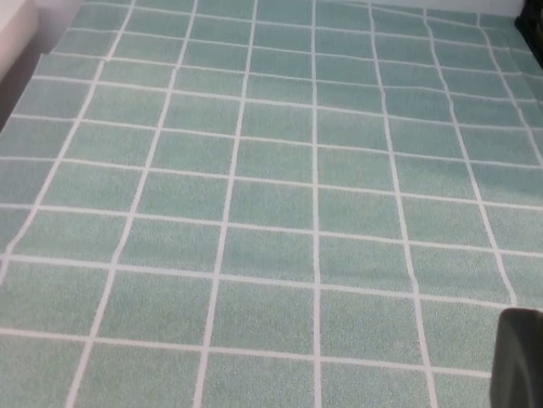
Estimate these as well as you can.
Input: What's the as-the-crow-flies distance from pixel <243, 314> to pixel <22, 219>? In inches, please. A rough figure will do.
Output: 5 inches
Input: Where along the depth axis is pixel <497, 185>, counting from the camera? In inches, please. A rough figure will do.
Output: 15 inches from the camera.
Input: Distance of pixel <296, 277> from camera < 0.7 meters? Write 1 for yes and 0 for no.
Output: 1
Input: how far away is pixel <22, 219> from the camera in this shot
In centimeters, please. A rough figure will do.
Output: About 33 centimeters from the camera.
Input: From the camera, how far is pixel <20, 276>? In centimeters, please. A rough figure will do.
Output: It's 30 centimeters away.
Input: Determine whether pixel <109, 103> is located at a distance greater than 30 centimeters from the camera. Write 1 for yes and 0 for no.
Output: 1
